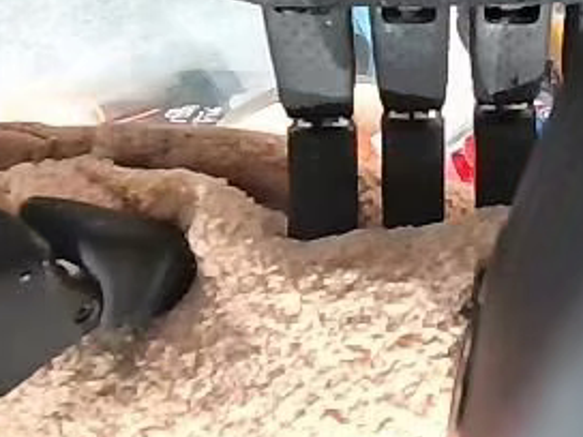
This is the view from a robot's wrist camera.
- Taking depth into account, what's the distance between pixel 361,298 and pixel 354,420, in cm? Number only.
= 2
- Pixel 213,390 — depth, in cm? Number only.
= 12
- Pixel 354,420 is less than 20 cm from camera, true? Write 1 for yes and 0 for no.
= 1
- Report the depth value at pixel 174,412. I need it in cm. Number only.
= 12
